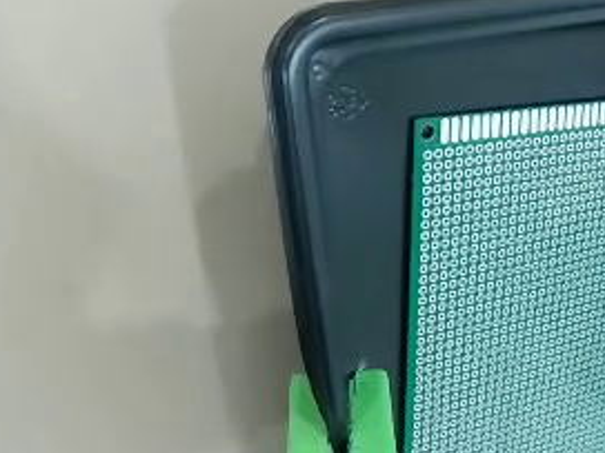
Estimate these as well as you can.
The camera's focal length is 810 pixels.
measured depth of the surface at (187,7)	5.7 in
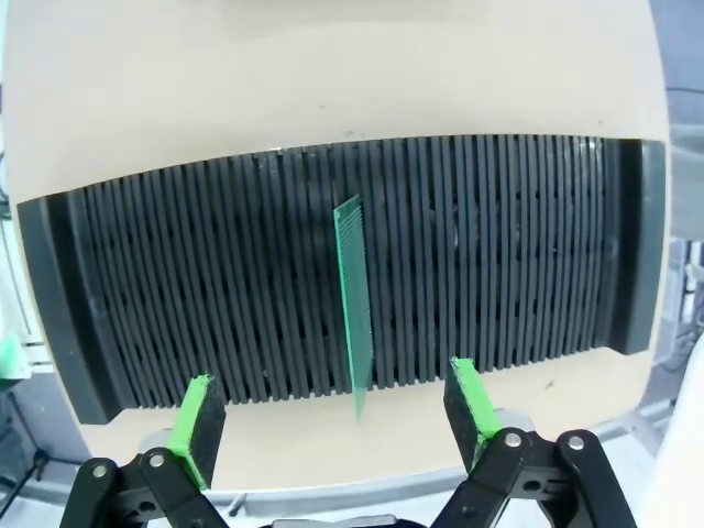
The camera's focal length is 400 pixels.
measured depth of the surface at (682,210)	50.9 in
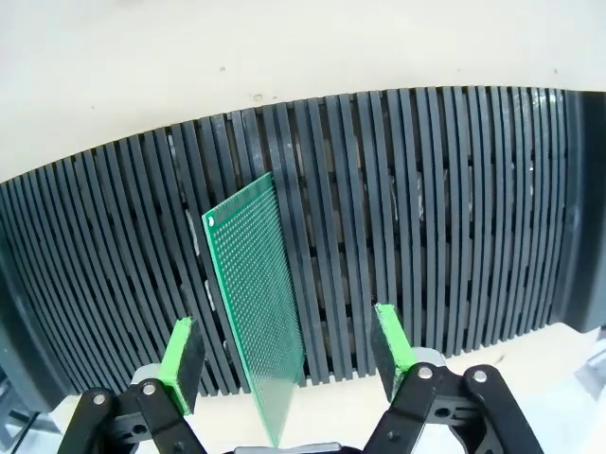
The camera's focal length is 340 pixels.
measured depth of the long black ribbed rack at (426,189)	7.1 in
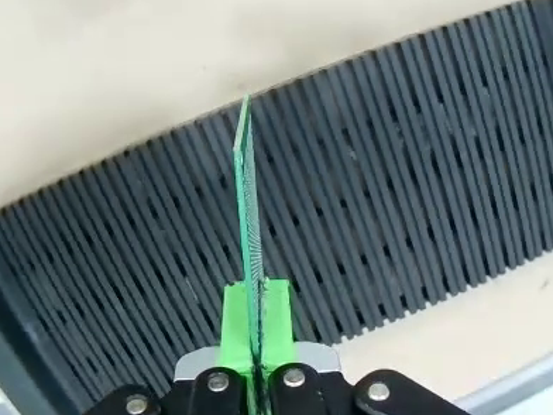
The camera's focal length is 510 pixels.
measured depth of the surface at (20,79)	11.9 in
